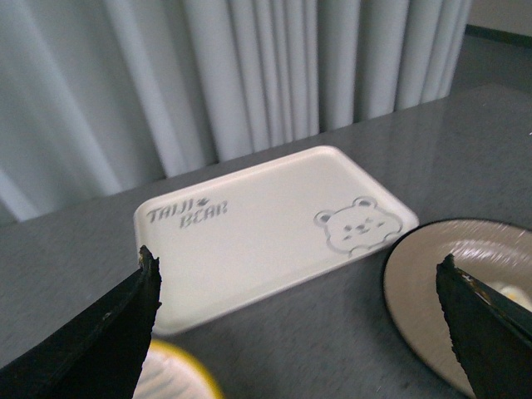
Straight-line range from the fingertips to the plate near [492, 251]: 36.7 centimetres.
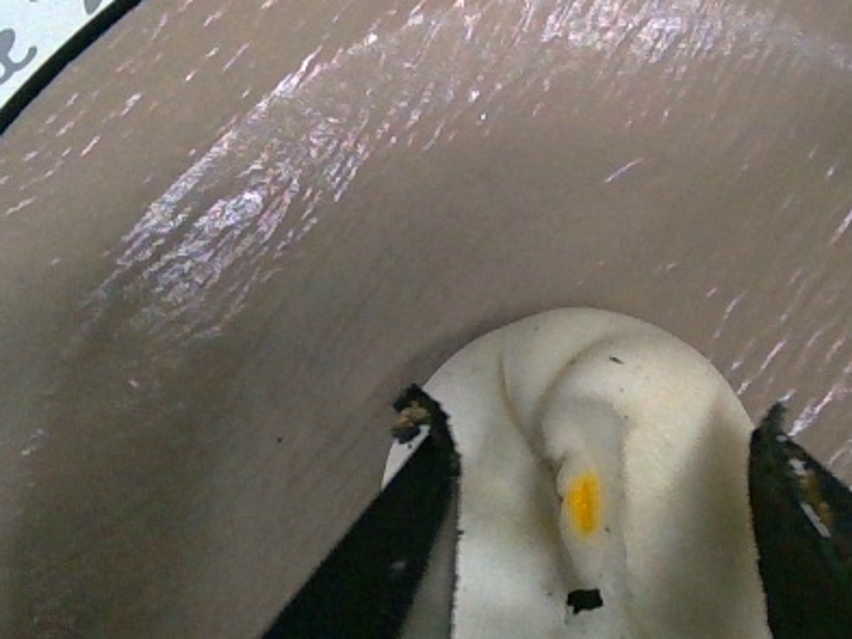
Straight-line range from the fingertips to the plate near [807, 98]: 7.1 centimetres.
